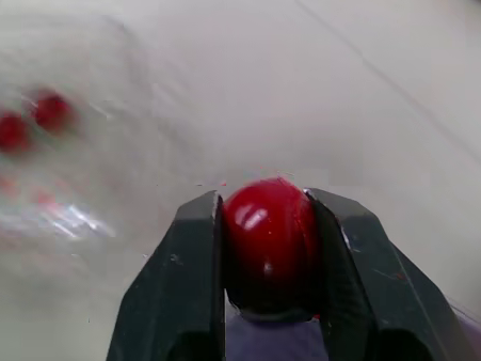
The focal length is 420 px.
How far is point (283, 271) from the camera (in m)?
0.079
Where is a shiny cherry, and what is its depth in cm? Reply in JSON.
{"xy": [268, 242], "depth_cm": 8.0}
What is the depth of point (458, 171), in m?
0.298
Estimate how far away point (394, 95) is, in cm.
33.6
